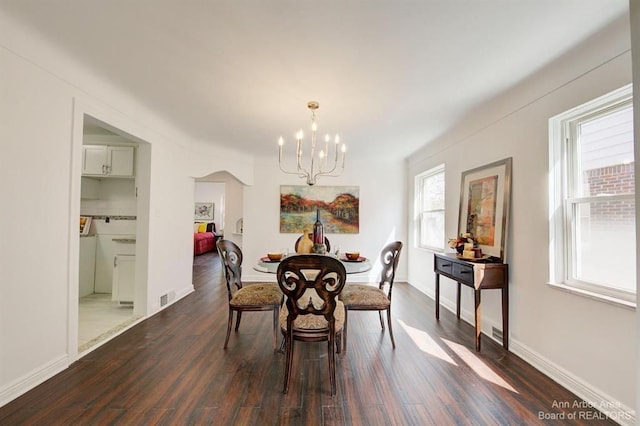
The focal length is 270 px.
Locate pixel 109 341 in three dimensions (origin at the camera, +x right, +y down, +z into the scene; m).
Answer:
(-2.09, 1.28, 2.72)

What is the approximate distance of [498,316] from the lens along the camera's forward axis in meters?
2.83

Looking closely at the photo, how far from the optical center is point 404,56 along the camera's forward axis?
2059mm

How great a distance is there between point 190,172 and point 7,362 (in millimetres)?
3049

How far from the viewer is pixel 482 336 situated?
9.64 ft

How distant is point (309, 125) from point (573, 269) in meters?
3.02

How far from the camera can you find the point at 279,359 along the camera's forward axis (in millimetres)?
2428

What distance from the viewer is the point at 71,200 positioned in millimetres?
2277

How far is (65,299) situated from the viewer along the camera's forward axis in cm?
225

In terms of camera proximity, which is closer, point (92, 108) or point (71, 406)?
point (71, 406)

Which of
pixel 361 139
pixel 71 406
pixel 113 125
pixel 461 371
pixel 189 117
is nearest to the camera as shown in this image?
pixel 71 406

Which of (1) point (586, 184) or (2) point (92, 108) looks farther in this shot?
(2) point (92, 108)

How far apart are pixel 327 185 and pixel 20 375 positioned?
456 centimetres

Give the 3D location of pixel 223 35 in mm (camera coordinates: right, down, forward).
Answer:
(-647, -1190, 1836)

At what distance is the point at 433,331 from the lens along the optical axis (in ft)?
10.0

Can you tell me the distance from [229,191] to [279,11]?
5.67 m

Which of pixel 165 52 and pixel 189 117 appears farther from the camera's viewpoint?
pixel 189 117

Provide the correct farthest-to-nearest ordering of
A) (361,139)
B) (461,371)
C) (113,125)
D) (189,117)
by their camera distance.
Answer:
(361,139), (189,117), (113,125), (461,371)

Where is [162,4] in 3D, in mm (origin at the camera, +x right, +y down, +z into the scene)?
(-909, -1204, 1581)

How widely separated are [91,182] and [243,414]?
409 cm

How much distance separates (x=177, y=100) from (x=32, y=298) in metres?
2.10

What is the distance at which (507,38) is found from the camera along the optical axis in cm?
184

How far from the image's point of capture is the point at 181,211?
421 cm
